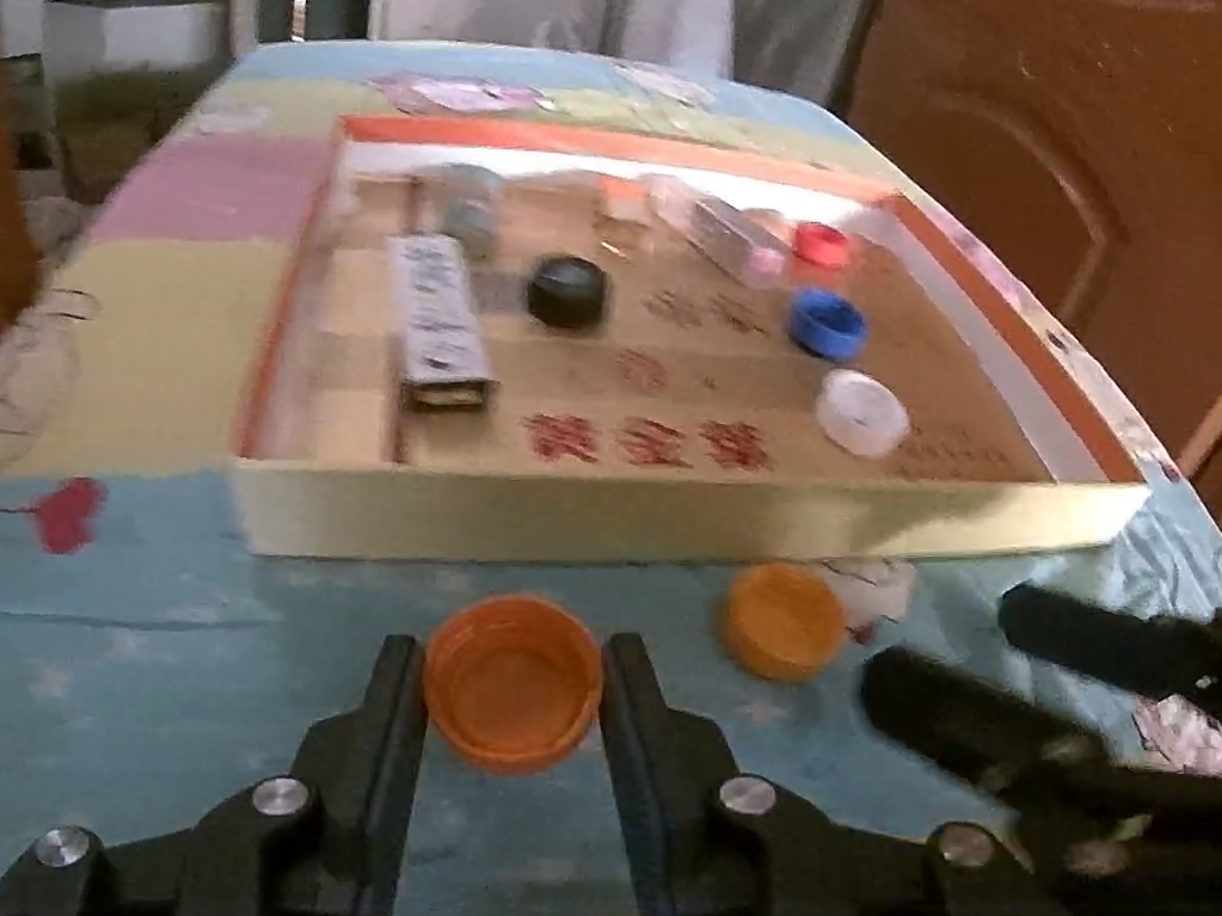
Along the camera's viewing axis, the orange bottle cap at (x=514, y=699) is 11.7 cm out.
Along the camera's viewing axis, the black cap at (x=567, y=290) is 24.3 cm out.
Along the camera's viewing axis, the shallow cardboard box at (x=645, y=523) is 17.4 cm out.
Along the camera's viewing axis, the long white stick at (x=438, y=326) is 22.2 cm out.
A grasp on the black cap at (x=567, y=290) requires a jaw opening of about 3.0 cm.
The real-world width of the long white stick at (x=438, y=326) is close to 2.6 cm.
